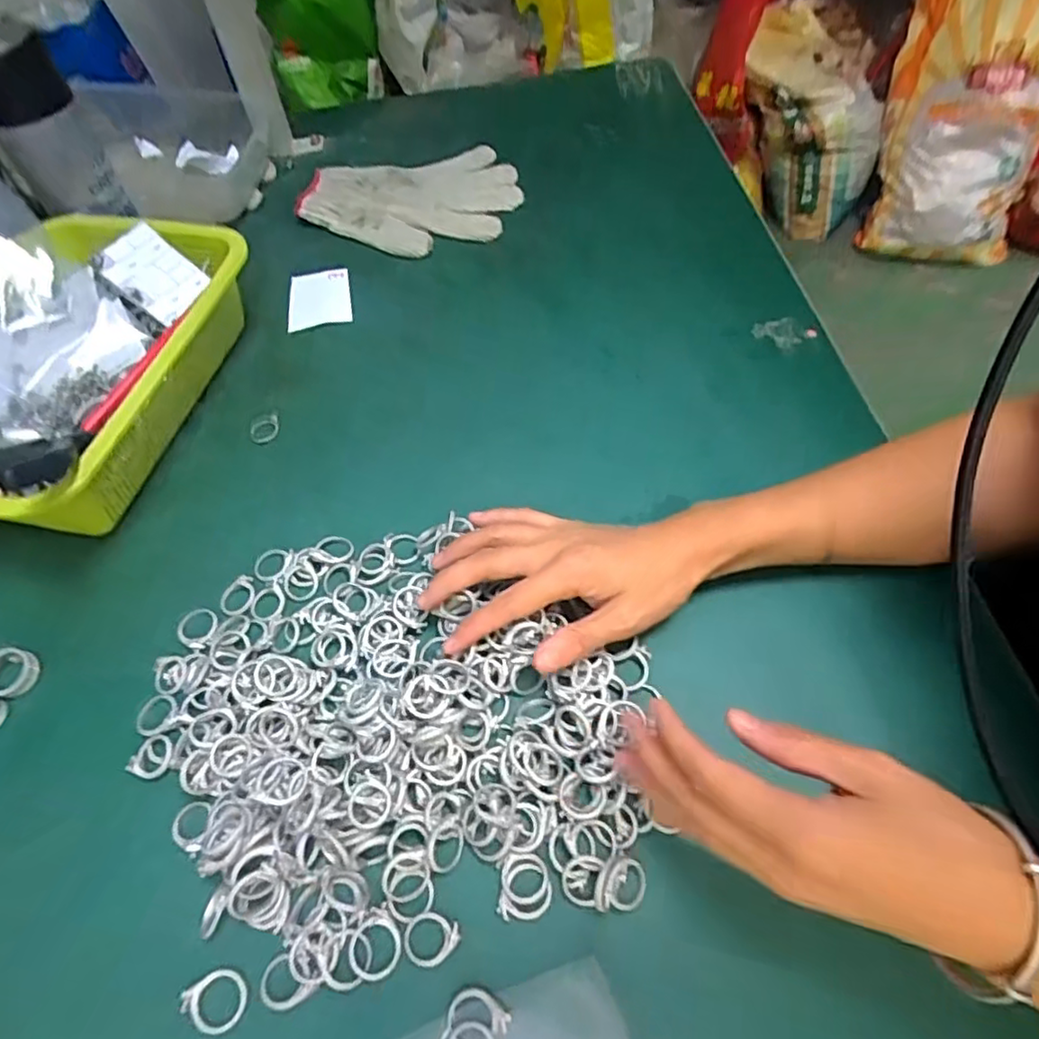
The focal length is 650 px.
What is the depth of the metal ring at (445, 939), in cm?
29.1
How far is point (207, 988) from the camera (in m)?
0.282
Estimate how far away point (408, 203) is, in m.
0.605
